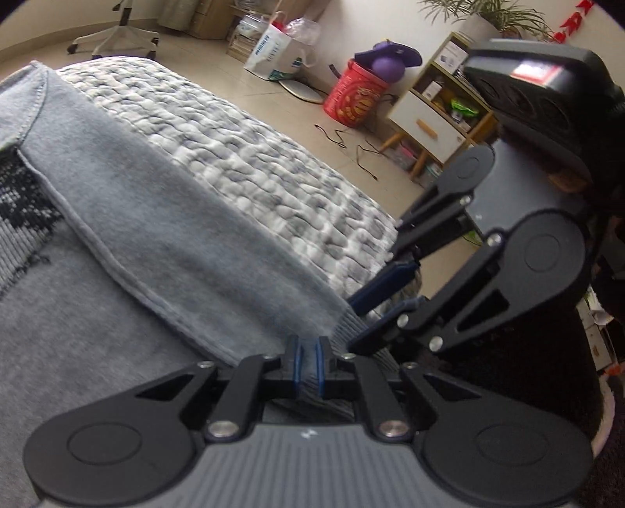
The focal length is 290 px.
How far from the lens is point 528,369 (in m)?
0.09

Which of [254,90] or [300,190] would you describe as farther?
[254,90]

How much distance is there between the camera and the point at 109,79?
20.0cm

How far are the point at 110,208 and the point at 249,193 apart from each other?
0.324 ft

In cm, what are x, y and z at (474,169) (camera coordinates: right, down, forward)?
(10.0, -6.4, 14.7)

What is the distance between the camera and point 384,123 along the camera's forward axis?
1463 millimetres

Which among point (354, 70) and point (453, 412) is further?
point (354, 70)

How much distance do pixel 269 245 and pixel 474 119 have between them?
144.1 cm

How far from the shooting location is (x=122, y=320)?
0.11 m

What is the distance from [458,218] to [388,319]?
0.07 m

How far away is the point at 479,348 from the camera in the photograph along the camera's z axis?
3.82 inches

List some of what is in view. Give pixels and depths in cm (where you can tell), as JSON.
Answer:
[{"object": "grey knitted sweater", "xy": [156, 254], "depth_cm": 13.2}, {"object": "red bucket", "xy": [355, 97], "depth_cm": 132.0}, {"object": "white bag", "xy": [273, 51], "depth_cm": 124.6}, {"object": "small cabinet", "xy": [429, 121], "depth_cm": 115.9}, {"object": "quilted bed cover", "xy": [254, 156], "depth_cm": 22.7}, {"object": "office chair", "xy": [116, 35]}]

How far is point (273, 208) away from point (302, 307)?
0.267 ft

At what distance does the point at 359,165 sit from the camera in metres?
1.25

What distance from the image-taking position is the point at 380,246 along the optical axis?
24.0 centimetres

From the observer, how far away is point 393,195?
1234 millimetres

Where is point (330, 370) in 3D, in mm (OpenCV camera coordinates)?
(8, 34, 100)

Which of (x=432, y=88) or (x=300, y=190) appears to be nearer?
(x=300, y=190)
